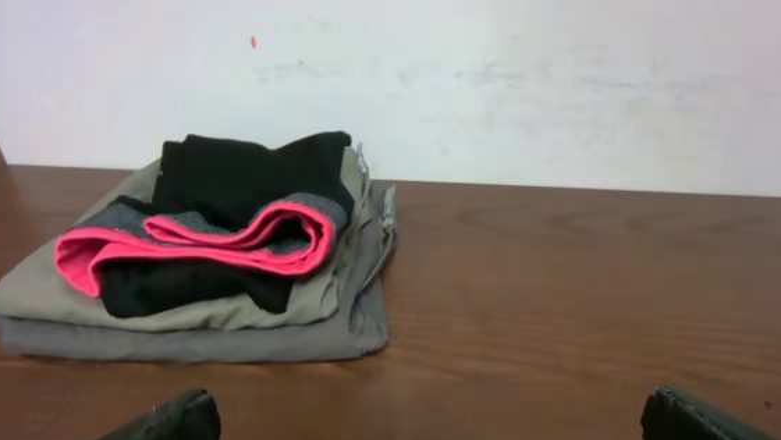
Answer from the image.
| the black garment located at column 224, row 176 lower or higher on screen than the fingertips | Higher. |
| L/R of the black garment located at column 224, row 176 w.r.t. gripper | Left. |
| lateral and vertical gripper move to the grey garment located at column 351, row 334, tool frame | Left 6 centimetres, down 12 centimetres. |
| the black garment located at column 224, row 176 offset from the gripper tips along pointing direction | 32 centimetres. |
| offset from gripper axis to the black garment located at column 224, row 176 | Left 19 centimetres, down 4 centimetres. |
